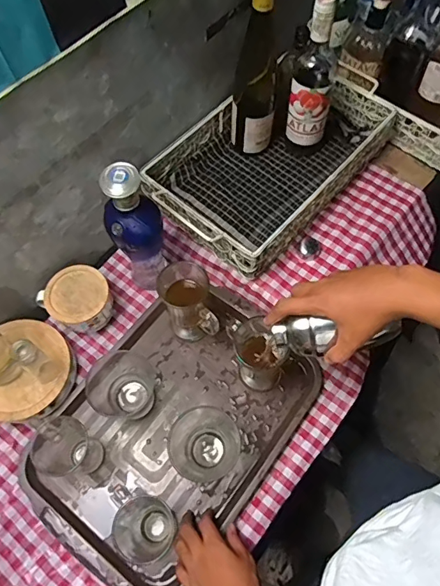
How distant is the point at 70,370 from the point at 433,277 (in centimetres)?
53.8

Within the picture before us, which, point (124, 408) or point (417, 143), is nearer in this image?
point (124, 408)

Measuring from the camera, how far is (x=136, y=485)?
66.4 centimetres

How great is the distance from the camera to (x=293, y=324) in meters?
0.536

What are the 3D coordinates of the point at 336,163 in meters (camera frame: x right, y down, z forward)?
(0.219, -0.243, 0.848)

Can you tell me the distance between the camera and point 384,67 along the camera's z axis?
0.810m

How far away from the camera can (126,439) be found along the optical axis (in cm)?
69.5

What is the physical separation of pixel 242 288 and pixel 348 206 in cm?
24.3

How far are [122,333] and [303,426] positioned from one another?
1.076 ft

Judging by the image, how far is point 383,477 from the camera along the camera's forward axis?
4.151 ft

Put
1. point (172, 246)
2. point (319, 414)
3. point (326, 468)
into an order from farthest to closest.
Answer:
point (326, 468) > point (172, 246) > point (319, 414)

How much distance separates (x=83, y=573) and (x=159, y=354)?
316 millimetres

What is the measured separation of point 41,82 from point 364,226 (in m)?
0.538

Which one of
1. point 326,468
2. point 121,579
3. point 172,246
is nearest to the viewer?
point 121,579

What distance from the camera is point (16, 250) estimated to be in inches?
25.87

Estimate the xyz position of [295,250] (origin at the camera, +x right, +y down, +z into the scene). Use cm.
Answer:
(12.7, -7.2, 76.8)

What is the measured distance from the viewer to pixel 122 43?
58.5 cm

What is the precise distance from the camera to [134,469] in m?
0.674

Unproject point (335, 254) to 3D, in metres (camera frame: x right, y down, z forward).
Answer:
(0.193, -0.064, 0.757)

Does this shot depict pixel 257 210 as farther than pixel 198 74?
Yes

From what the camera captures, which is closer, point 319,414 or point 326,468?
point 319,414

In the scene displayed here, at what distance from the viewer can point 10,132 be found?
53.7 cm

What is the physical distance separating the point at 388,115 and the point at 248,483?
2.191 feet
